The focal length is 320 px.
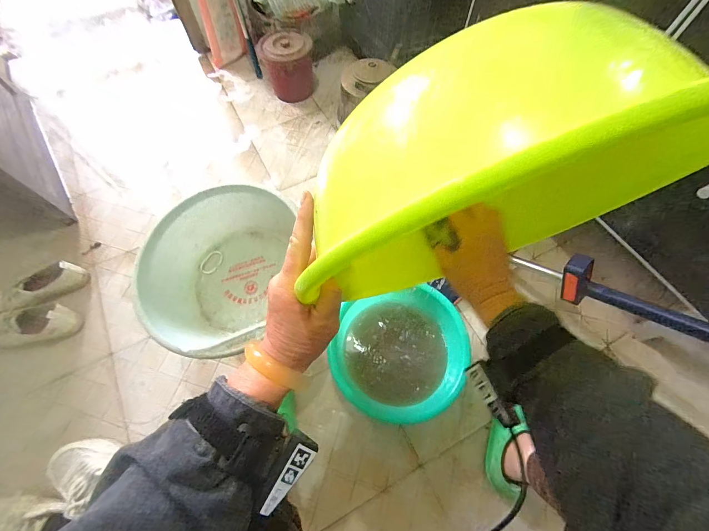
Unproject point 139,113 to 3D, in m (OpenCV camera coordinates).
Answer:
(-0.963, -0.682, 1.417)

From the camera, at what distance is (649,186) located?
31.2cm

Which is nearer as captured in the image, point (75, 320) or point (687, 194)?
point (687, 194)

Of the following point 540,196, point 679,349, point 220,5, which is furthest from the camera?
point 220,5

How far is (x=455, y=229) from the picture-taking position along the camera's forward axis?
1.297 feet

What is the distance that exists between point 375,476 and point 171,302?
0.624 metres

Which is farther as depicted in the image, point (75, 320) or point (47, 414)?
point (75, 320)

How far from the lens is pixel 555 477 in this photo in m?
0.266

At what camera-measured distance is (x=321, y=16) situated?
1.374m

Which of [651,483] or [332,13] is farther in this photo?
[332,13]

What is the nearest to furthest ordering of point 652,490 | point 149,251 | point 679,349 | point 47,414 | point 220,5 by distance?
point 652,490 → point 149,251 → point 47,414 → point 679,349 → point 220,5

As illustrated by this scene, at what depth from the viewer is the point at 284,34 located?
1.210 m

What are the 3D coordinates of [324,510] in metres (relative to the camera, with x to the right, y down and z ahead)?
(-0.068, 0.563, 0.728)

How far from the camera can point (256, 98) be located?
52.88 inches

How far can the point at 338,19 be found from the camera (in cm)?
141.6

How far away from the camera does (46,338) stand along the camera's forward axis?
863 mm

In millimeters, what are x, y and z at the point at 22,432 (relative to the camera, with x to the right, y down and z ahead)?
(-821, 414, 783)

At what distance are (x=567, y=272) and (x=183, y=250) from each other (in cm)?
91.7

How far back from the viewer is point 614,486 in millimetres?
222

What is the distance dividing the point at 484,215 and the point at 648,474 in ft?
0.850

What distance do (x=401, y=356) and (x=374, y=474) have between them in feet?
0.937

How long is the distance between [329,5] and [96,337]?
153.1cm

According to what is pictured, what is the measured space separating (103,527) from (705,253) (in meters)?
1.036
